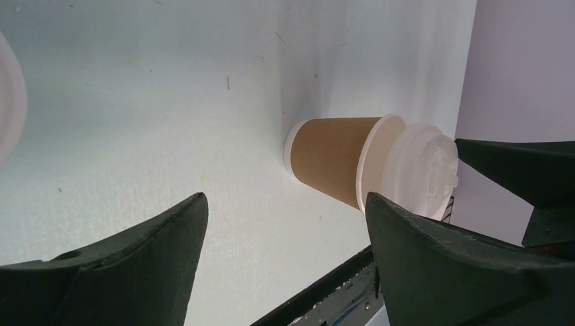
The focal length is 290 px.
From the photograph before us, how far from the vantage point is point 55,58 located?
0.486 ft

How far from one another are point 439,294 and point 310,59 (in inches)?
9.83

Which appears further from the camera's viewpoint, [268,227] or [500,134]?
[500,134]

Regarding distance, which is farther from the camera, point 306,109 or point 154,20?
point 306,109

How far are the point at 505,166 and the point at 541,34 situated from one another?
23.48 inches

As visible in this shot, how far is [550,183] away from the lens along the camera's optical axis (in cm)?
20.3

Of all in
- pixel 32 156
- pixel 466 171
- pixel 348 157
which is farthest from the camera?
pixel 466 171

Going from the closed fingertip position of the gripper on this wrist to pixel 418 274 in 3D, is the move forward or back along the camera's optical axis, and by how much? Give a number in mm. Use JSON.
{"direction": "back", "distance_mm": 61}

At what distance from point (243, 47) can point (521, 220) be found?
2.535ft

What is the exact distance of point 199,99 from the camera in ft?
0.687

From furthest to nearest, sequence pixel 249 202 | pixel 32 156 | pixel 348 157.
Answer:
pixel 249 202, pixel 348 157, pixel 32 156

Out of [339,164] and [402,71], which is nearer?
[339,164]

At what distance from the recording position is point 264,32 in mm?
239

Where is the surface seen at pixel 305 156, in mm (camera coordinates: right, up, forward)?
(15, 7, 262)

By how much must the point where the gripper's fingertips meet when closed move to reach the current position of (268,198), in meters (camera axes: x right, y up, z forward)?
(-0.018, -0.015, 0.131)

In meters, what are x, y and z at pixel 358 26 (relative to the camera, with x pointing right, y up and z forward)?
(0.079, 0.156, 0.330)

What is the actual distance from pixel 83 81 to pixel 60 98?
1.5cm

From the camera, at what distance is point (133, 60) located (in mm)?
174

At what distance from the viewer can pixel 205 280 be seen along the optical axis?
0.244 metres

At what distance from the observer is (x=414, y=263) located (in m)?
0.092

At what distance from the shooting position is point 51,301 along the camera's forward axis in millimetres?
53

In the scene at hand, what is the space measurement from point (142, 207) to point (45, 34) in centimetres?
10.9

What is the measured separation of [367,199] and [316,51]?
0.194m

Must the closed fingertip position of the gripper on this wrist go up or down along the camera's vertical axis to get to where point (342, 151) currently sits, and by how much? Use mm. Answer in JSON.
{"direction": "up", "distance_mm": 27}

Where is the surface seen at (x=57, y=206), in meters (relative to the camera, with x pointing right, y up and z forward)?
(-0.129, -0.023, 0.161)

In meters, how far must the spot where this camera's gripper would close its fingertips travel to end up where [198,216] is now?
0.044

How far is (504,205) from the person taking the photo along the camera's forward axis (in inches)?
27.54
